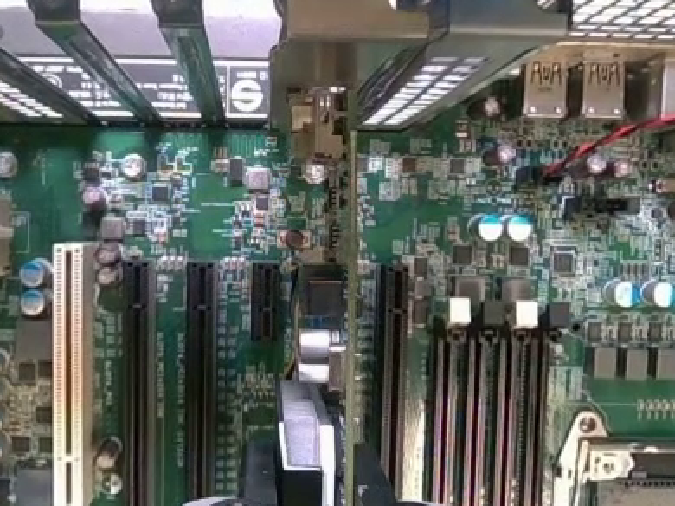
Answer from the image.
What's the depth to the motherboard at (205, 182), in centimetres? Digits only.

21.8

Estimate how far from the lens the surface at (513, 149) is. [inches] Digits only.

8.6

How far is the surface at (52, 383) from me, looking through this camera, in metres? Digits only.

0.211

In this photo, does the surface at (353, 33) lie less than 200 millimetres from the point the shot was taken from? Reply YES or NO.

YES.

